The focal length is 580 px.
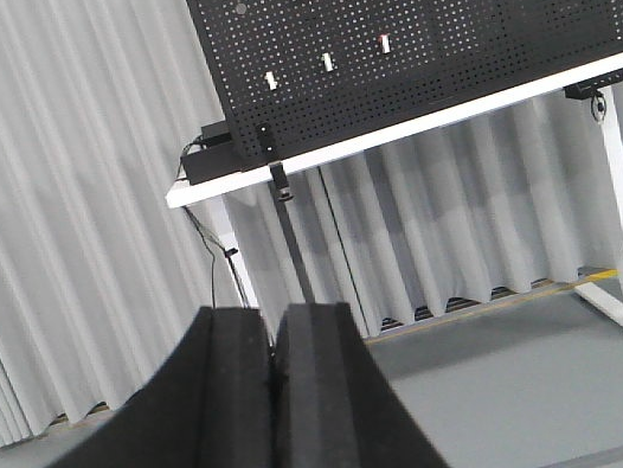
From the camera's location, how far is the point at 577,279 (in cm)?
216.1

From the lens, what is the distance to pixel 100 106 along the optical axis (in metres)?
1.91

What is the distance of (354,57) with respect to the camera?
124.9cm

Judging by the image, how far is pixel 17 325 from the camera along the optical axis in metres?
2.10

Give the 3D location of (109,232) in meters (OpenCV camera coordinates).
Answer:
(-0.715, -0.003, 2.047)

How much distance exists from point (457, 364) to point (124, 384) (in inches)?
47.28

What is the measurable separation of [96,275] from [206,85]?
785 mm

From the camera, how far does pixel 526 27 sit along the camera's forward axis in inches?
49.77

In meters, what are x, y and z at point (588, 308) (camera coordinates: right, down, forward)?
(0.902, 0.241, 2.019)

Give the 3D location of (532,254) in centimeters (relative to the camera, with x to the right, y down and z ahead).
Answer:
(78.9, 6.9, 218.1)

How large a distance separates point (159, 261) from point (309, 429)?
2.07 metres

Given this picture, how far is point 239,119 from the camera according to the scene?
126.4cm

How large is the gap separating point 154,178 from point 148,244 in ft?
0.77

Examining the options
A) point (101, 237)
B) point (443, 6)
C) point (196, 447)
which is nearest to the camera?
point (196, 447)

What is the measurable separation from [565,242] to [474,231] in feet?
1.00

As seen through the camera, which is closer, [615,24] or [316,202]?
[615,24]

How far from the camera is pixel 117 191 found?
1984mm

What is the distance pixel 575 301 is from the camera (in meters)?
2.08

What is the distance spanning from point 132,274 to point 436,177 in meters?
1.13

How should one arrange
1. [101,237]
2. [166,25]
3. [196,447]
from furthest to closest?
[101,237]
[166,25]
[196,447]

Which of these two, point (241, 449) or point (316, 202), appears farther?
point (316, 202)

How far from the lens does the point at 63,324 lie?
7.010ft

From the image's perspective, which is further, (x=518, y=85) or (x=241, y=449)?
(x=518, y=85)
